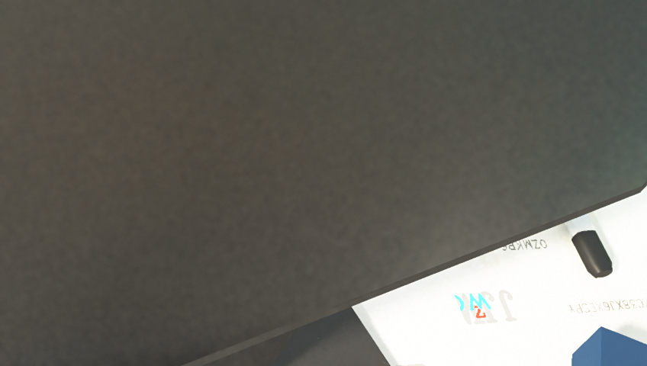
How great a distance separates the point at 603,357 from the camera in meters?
0.764

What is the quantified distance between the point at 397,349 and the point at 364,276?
0.518ft

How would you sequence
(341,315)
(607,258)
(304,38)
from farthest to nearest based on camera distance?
(607,258) → (341,315) → (304,38)

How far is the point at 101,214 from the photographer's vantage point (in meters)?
0.407

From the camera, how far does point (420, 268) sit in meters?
0.648

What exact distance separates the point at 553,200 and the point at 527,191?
4.5 centimetres

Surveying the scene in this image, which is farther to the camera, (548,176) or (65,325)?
(548,176)

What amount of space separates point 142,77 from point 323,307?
27.8 cm

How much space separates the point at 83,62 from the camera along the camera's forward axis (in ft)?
1.088

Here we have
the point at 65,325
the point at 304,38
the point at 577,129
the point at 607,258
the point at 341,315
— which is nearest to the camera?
the point at 304,38

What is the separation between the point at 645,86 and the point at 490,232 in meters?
0.112

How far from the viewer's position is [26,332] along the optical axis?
1.468 ft

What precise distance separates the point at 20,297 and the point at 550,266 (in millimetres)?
490

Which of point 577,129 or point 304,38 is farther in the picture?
point 577,129

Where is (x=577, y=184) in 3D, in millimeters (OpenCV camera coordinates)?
(135, 1, 683)

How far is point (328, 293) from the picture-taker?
0.599m

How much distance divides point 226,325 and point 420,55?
0.567 ft

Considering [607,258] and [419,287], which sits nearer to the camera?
[419,287]

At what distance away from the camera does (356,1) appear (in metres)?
0.386

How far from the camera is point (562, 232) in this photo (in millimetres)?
869

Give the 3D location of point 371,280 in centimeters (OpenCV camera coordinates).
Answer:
(2.3, 4.7, 61.9)

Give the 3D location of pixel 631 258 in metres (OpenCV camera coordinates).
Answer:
(0.210, 0.052, 0.879)

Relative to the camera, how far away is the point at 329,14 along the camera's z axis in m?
0.383
